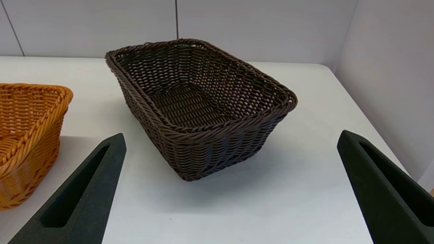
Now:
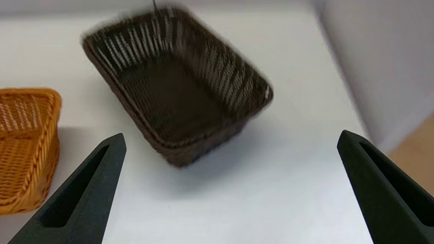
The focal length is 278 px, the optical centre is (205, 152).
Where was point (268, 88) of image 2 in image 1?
[291, 94]
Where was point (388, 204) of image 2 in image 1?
on the gripper
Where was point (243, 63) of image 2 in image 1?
[263, 76]
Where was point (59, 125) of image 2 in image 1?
[64, 130]
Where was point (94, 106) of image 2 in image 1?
[105, 121]
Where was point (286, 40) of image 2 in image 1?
[305, 85]
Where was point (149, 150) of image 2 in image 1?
[155, 161]
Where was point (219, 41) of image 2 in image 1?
[240, 62]
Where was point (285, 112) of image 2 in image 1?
[308, 139]
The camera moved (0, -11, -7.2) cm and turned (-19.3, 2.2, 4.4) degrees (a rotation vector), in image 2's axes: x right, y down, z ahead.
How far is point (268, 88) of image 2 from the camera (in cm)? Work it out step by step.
Same point in image 1: (291, 94)
Lens distortion: small
Corrected for the turn = (291, 94) rotated by (19.3, -2.2, -4.4) degrees = (282, -22)
Disparity in y = -22 - 88 = -110 px
Pixels from centre = -22 - 152 = -174 px
Depth = (focal length × move down - pixels from centre × move ahead) / disparity = (278 × (-11) - (-174) × (-7.2)) / (-110) = (-3058 - 1252.8) / (-110) = -4310.8 / (-110) = 39.2 cm
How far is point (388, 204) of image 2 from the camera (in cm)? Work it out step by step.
Same point in image 1: it moves with the camera, so can't triangulate
Depth ≈ 8.8 cm
